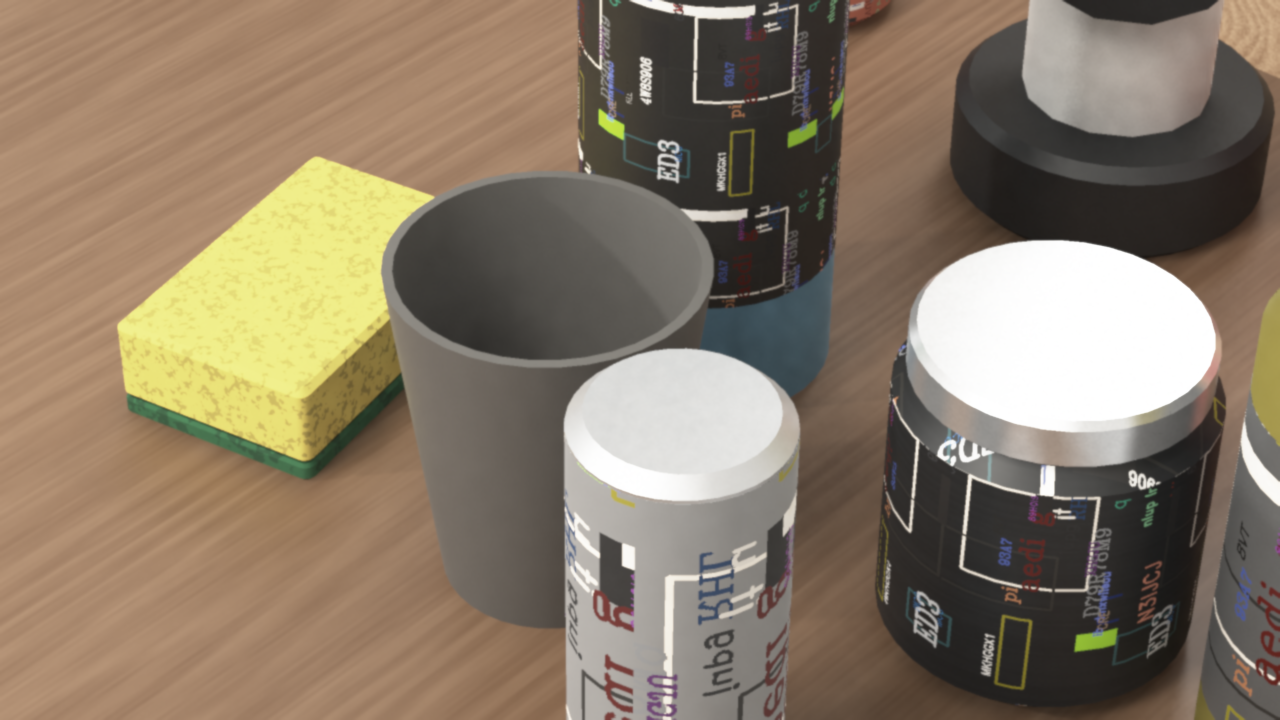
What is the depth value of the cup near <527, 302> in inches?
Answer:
32.4 inches
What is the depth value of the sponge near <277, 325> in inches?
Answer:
33.9 inches
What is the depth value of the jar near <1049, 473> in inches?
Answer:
29.0 inches
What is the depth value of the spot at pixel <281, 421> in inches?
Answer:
33.4 inches
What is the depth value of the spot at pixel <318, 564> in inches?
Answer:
32.7 inches
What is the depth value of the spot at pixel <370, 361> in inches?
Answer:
34.1 inches
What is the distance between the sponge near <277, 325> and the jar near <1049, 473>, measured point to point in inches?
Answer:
9.6 inches
